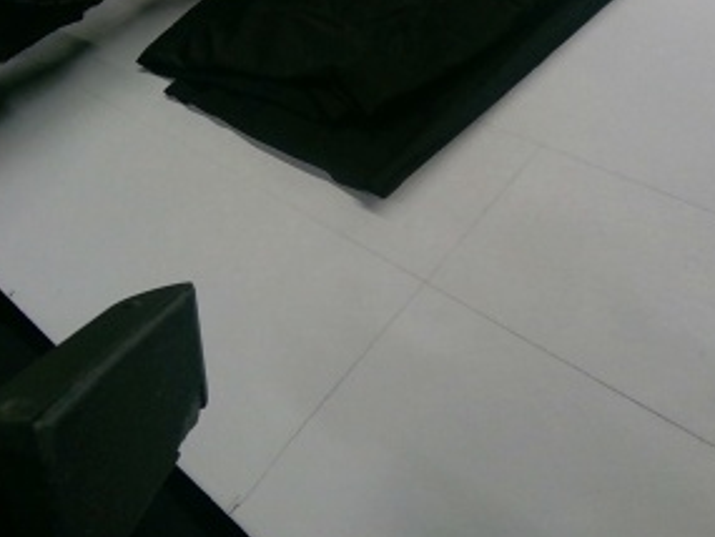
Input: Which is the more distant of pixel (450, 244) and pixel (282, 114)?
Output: Pixel (282, 114)
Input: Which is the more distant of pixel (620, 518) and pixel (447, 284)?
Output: Pixel (447, 284)
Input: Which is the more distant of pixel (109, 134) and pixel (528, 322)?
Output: Pixel (109, 134)
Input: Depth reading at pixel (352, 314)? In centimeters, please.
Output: About 21.9 centimetres
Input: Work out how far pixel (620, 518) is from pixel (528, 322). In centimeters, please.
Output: About 7.2 centimetres
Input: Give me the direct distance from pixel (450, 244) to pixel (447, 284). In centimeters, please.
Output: About 2.0 centimetres
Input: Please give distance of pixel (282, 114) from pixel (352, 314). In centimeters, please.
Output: About 12.8 centimetres
